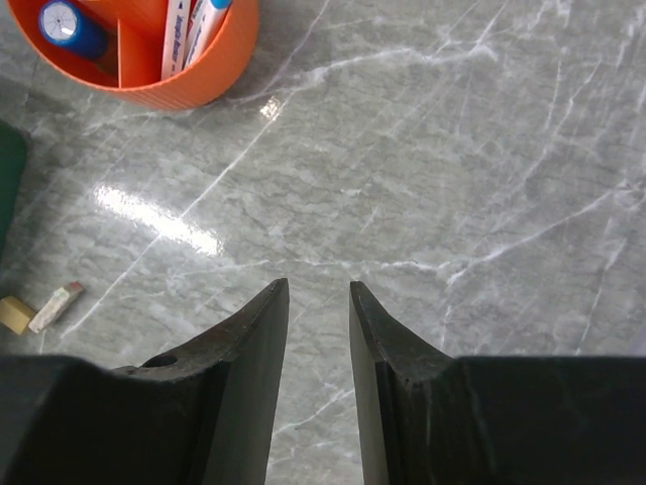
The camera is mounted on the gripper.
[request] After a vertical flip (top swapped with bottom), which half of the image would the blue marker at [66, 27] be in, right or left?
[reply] Left.
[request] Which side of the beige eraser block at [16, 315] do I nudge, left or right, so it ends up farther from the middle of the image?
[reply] Right.
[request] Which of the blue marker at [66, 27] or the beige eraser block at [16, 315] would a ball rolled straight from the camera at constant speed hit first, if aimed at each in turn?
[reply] The blue marker.
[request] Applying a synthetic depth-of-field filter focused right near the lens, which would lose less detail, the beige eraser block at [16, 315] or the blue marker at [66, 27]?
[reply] The blue marker.
